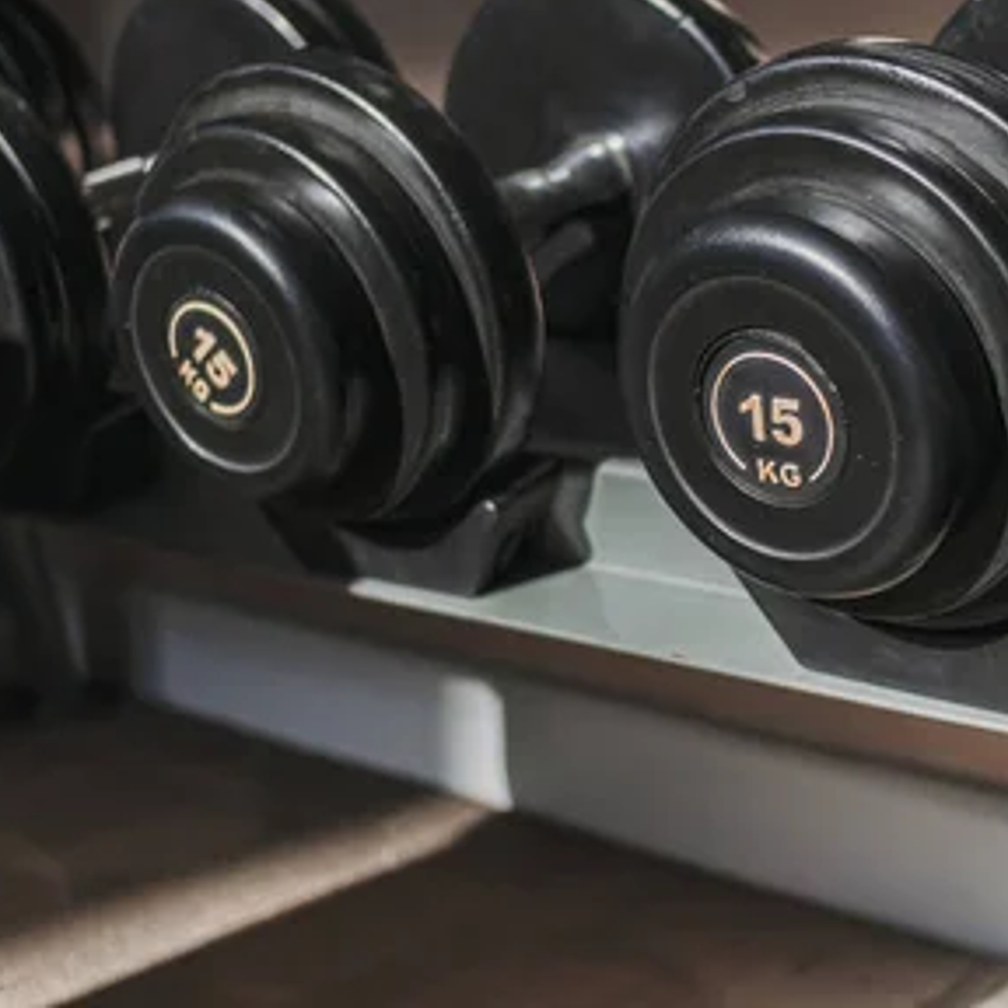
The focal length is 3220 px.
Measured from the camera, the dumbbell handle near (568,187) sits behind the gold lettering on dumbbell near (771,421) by two hundred two millimetres.
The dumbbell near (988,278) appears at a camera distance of eight hundred ninety-nine millimetres.
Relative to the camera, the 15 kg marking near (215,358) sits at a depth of one thousand sixty-seven millimetres.
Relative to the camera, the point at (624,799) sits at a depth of one thousand four hundred twenty millimetres.
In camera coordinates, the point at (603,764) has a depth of one thousand four hundred twenty-four millimetres.
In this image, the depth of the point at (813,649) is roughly nine hundred ninety-one millimetres.
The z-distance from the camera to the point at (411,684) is one thousand four hundred ninety-eight millimetres.
